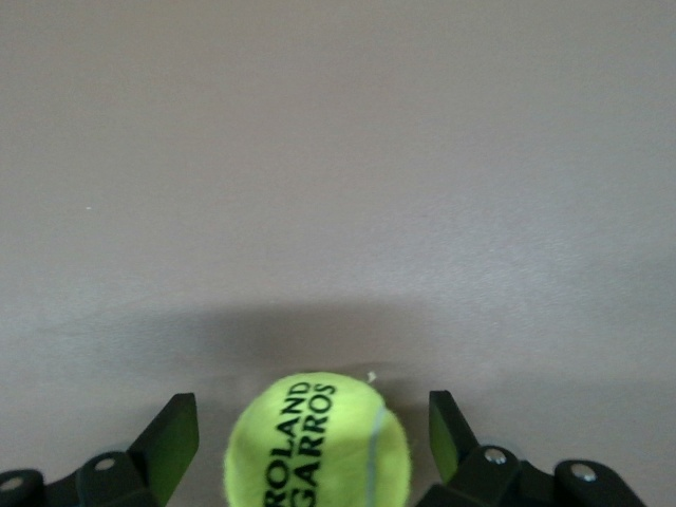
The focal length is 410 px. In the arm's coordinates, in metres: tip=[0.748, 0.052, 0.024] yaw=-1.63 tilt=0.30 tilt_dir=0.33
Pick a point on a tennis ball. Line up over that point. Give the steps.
Tennis ball: at (318, 443)
Spot straight below the gripper: (313, 403)
Error right in the picture ≈ 0.006 m
Error up in the picture ≈ -0.007 m
Picture right, in the arm's axes = (cos(yaw), sin(yaw)) = (cos(-1.63), sin(-1.63)) = (-0.059, -0.998)
Picture up, in the arm's axes = (-sin(yaw), cos(yaw)) = (0.998, -0.059)
Move = error right * picture right + error up * picture up = 0.006 * (-0.059, -0.998) + (-0.007) * (0.998, -0.059) = (-0.007, -0.006) m
Goal = tip + move = (0.748, 0.052) + (-0.007, -0.006) = (0.741, 0.046) m
Distance to move = sqrt((-0.007)^2 + (-0.006)^2) = 0.009 m
Lined up to begin with (within 0.02 m)? 0.009 < 0.02, so yes
